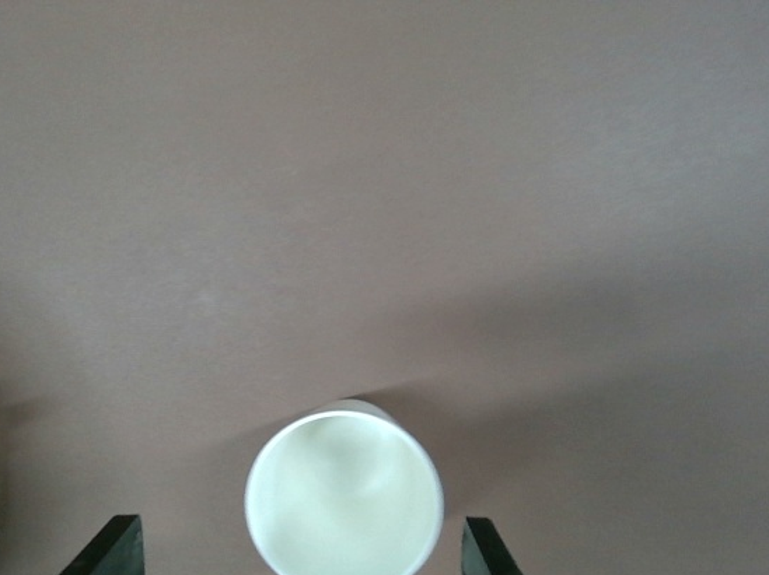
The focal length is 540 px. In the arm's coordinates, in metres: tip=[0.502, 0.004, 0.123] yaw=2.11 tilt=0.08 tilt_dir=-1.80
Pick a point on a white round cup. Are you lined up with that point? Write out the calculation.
White round cup: at (342, 490)
Going straight down, the gripper lands at: (331, 451)
Error right in the image: about 0.006 m
Error up in the image: about -0.019 m
Image right, in the arm's axes = (cos(yaw), sin(yaw)) = (cos(2.11), sin(2.11)) = (-0.513, 0.858)
Image up, in the arm's axes = (-sin(yaw), cos(yaw)) = (-0.858, -0.513)
Move = error right * image right + error up * image up = 0.006 * (-0.513, 0.858) + (-0.019) * (-0.858, -0.513) = (0.013, 0.015) m
New position = tip + move = (0.502, 0.004) + (0.013, 0.015) = (0.515, 0.019) m
Length of the move = sqrt(0.013^2 + 0.015^2) = 0.01985 m
Lined up (within 0.02 m)? 0.01985 < 0.02, so yes
